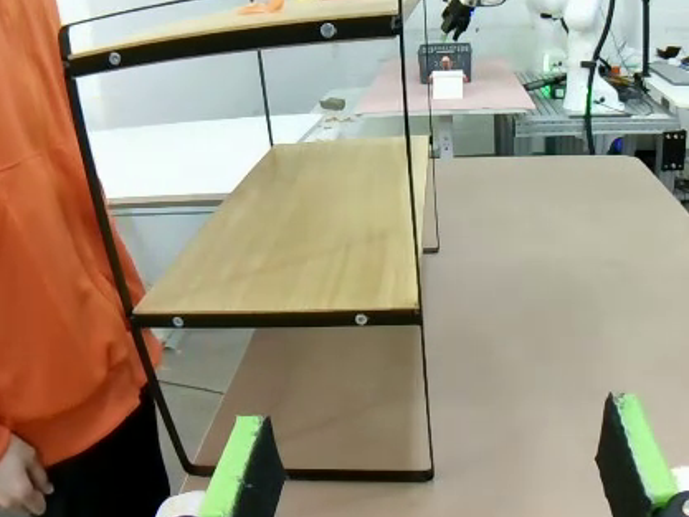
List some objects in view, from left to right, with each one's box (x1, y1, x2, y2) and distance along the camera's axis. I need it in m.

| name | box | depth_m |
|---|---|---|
| dark gray box | [418, 43, 473, 84] | 2.165 |
| white box | [431, 71, 466, 101] | 2.114 |

